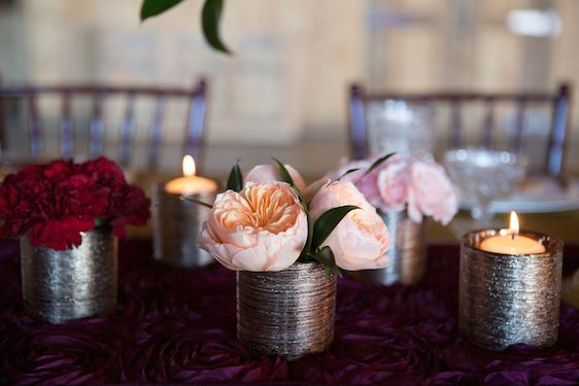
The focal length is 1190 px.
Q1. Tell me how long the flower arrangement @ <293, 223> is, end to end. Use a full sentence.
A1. Judging from the image, the flower arrangement @ <293, 223> is about 13.0 centimetres long.

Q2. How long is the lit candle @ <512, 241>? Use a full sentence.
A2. Along its longest axis, the lit candle @ <512, 241> measures 4.9 centimetres.

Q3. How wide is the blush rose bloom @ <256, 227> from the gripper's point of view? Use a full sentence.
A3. In reality, the blush rose bloom @ <256, 227> is 7.9 centimetres wide.

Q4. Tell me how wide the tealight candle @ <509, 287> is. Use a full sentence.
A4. The true width of the tealight candle @ <509, 287> is 7.8 centimetres.

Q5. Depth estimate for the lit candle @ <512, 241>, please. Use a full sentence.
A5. From where the picture was taken, the lit candle @ <512, 241> is about 94.7 centimetres away.

